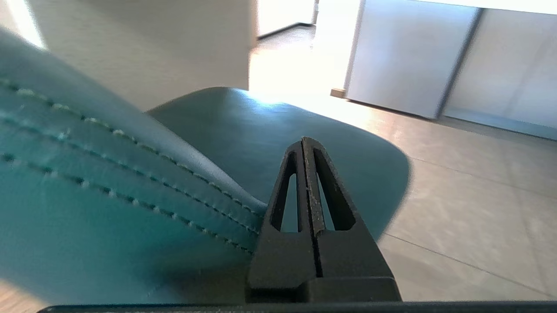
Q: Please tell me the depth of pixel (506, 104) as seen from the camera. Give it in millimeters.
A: About 1674 mm from the camera.
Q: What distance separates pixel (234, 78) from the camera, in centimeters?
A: 80.3 cm, roughly.
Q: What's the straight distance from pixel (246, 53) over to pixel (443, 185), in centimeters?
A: It comes to 110.5 cm.
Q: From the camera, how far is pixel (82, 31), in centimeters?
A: I'd say 43.9 cm.
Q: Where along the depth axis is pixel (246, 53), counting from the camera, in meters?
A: Depth: 0.804 m.
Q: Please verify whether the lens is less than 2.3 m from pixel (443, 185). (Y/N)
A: Y
